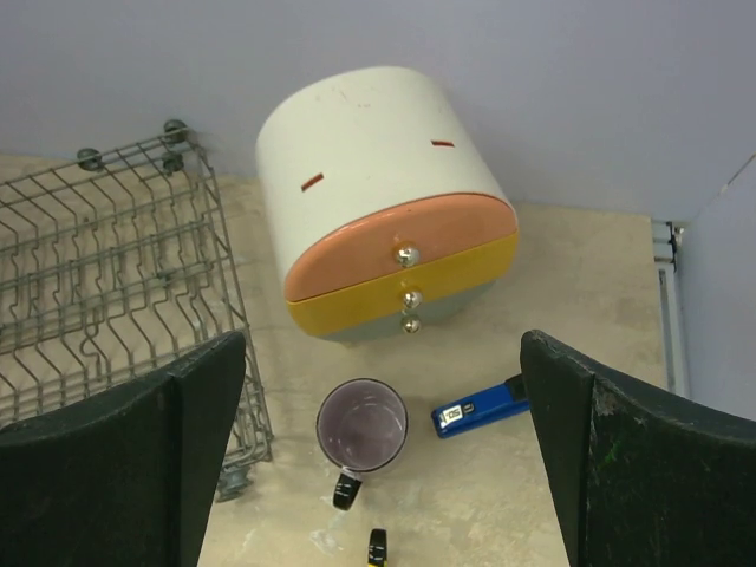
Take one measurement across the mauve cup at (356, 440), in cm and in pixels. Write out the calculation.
True span ≈ 8.3 cm
Edge pixels: (320, 407), (383, 465)
Span in pixels = √((383 − 320)² + (465 − 407)²) = 86 px
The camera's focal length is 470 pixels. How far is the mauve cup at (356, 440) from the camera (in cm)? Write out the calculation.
Distance = focal length × true span / span in pixels = 470 × 8.3 / 86 = 45.4 cm
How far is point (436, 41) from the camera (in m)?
0.460
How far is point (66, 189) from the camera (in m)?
0.710
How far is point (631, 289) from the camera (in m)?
0.577
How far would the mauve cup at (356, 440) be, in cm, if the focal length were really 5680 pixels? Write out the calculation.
Distance = focal length × true span / span in pixels = 5680 × 8.3 / 86 = 548.2 cm
